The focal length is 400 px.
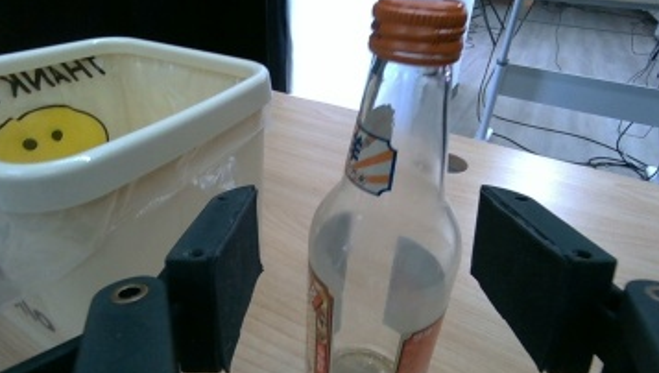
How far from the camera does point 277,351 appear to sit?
0.249 meters

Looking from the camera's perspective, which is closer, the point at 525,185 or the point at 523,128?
the point at 525,185

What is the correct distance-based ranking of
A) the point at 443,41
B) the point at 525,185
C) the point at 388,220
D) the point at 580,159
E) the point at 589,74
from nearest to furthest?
the point at 443,41 → the point at 388,220 → the point at 525,185 → the point at 580,159 → the point at 589,74

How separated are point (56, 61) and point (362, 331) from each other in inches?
10.58

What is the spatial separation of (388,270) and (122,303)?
0.315 feet

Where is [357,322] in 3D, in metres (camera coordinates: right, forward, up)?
(0.011, 0.153, -0.052)

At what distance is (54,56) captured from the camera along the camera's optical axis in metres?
0.269

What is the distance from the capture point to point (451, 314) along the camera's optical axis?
11.02 inches

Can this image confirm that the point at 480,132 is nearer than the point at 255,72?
No

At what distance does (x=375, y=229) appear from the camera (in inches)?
5.49

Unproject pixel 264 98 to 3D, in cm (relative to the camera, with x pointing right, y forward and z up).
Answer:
(-3.8, 23.6, 5.1)

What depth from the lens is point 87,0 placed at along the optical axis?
1.284 m

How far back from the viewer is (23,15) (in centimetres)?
114.5

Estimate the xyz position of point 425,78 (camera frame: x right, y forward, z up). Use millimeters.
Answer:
(28, 117, 31)

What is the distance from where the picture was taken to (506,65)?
169.2cm

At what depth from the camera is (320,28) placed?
6.231 feet

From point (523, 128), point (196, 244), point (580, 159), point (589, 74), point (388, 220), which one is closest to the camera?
point (196, 244)

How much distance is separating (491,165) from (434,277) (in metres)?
0.362

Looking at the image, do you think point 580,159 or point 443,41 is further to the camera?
point 580,159

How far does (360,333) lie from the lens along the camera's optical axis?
0.510ft

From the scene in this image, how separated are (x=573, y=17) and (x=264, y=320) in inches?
172.50

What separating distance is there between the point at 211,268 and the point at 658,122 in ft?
6.379

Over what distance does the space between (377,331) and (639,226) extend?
36.1 centimetres
